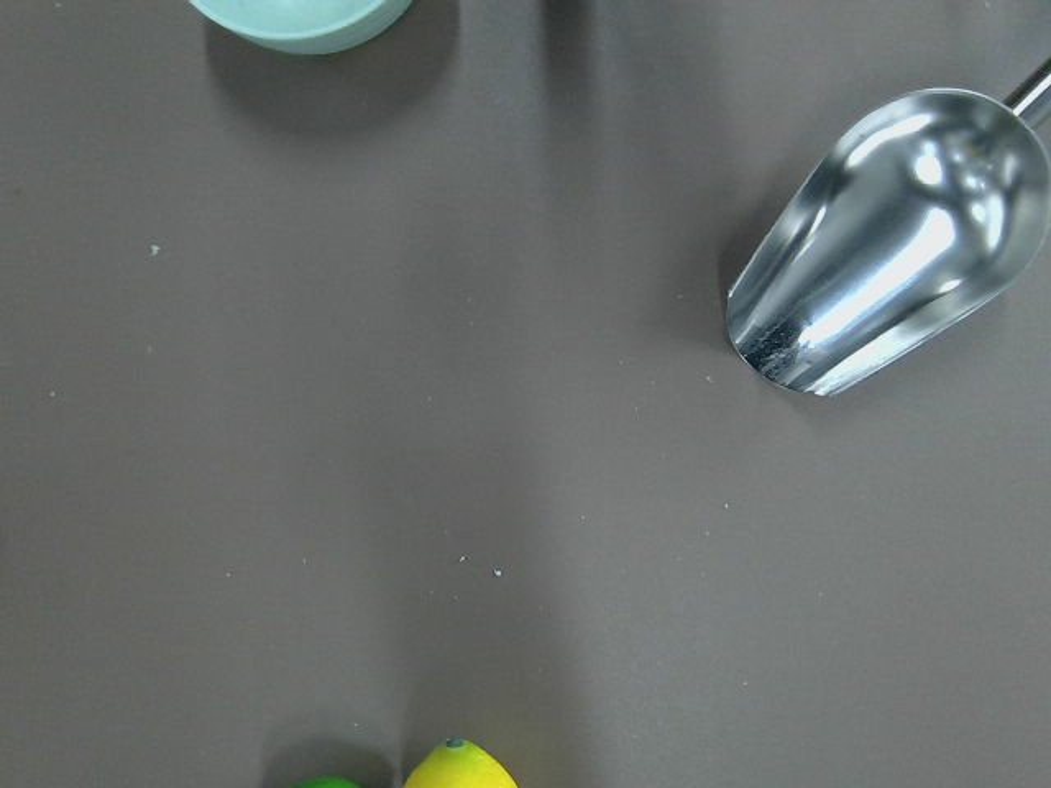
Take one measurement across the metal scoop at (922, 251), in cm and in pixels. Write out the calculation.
Real span ≈ 10.1 cm
Endpoints: (846, 131), (964, 317)
Span in the image = √((964 − 846)² + (317 − 131)²) = 220 px
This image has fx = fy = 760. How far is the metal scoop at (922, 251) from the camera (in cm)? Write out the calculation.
Depth = focal length × real span ÷ span in the image = 760 × 10.1 ÷ 220 = 34.9 cm
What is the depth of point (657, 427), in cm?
38.1
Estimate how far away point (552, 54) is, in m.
0.389
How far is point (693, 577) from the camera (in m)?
0.379
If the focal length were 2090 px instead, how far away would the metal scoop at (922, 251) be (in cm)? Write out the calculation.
Depth = focal length × real span ÷ span in the image = 2090 × 10.1 ÷ 220 = 96.0 cm
